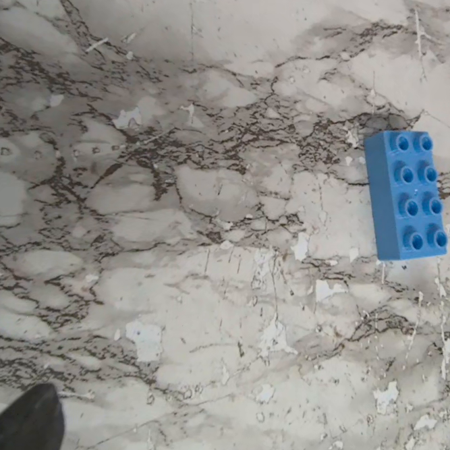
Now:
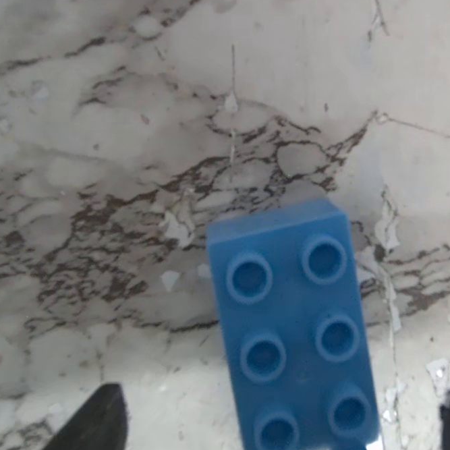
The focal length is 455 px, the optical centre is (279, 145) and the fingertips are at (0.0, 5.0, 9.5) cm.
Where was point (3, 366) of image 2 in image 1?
[282, 183]
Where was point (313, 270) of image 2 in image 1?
[423, 146]
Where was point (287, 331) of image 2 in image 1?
[414, 166]
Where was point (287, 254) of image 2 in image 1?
[415, 137]
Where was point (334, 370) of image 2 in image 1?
[431, 187]
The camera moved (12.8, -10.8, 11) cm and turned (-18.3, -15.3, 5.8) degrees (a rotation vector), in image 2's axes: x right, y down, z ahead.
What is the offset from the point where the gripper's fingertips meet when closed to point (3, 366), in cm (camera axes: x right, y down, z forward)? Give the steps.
Match in image 1: (282, 183)
Lens distortion: small
With the camera's turn undone = (282, 183) rotated by (18.3, 15.3, -5.8) degrees = (406, 26)
Parallax in x = 406 - 3 = 403 px
Pixels from centre = 406 - 279 = 127 px
Depth = (focal length · move right - pixels from centre · move ahead) / parallax = (455 · 12.8 - 127 · 11) / 403 = (5824 - 1397) / 403 = 4427 / 403 = 11.0 cm
Right of the camera ≈ -6.7 cm
Down from the camera ≈ 5.0 cm
From the fingertips = (right, down, depth) - fingertips = (-6.7, 5.0, 11.0) - (0.0, 5.0, 9.5) = (-6.7, 0.0, 1.5) cm
If I closed now, would that point be between the fingertips? no
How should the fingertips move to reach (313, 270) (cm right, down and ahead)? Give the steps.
Match in image 1: (423, 146)
Lens distortion: small
With the camera's turn undone = (423, 146) rotated by (18.3, 15.3, -5.8) degrees = (580, -41)
Parallax in y = -41 - 270 = -311 px
Pixels from centre = -41 - 145 = -186 px
Depth = (focal length · move down - pixels from centre · move ahead) / parallax = (455 · (-10.8) - (-186) · 11) / (-311) = (-4914 - (-2046)) / (-311) = -2868 / (-311) = 9.2 cm
Right of the camera ≈ 0.7 cm
Down from the camera ≈ 2.3 cm
From the fingertips = (right, down, depth) - fingertips = (0.7, 2.3, 9.2) - (0.0, 5.0, 9.5) = (0.7, -2.7, -0.3) cm
If I closed now, would that point be between the fingertips? no
